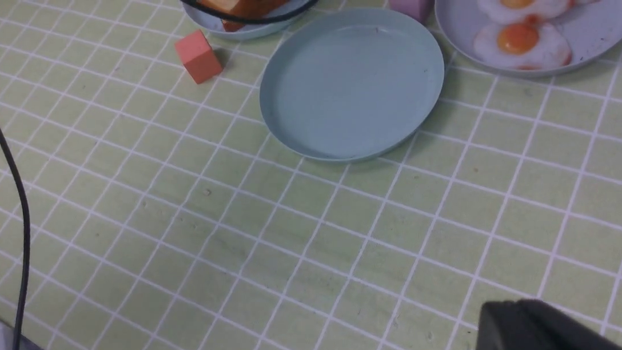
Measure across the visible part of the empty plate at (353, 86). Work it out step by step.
Physical size ≈ 18.9 cm
Edges: (260, 106), (444, 64)
Size in pixels = √((444 - 260)² + (106 - 64)²) = 189 px
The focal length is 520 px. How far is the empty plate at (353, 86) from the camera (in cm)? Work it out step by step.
Distance from the camera = focal length · physical size / size in pixels = 520 · 18.9 / 189 = 52.0 cm
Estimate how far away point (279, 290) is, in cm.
46.4
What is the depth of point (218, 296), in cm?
47.7
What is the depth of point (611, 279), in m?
0.40
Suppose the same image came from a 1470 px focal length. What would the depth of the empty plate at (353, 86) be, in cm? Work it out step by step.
Distance from the camera = focal length · physical size / size in pixels = 1470 · 18.9 / 189 = 147.0 cm
